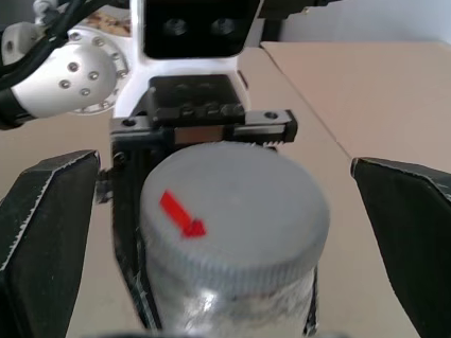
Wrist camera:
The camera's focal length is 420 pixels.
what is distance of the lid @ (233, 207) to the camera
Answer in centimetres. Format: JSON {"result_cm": 10.3}
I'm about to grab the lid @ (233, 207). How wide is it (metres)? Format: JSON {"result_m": 0.044}
